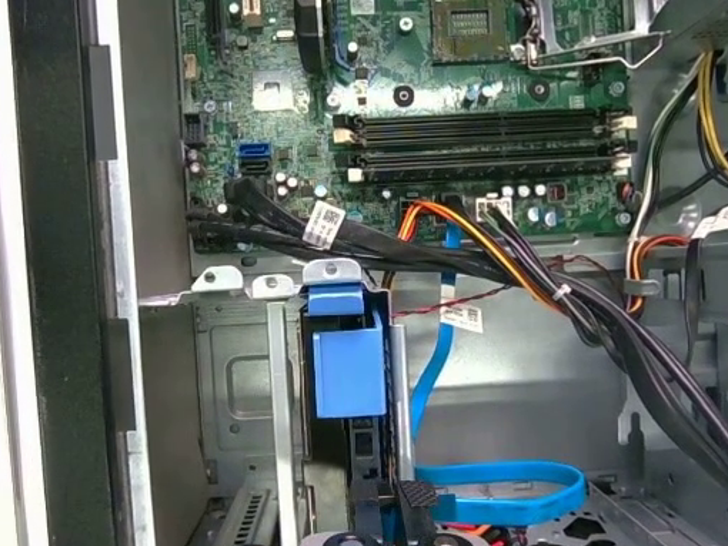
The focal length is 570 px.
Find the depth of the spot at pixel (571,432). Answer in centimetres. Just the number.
33.4
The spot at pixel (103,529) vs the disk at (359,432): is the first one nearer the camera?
Yes
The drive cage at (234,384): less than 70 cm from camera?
Yes
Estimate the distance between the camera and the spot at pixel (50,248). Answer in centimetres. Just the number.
15.0
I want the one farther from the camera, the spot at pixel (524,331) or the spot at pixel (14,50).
spot at pixel (524,331)
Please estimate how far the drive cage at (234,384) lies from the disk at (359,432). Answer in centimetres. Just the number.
16.2
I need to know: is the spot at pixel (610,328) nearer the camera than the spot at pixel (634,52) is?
Yes
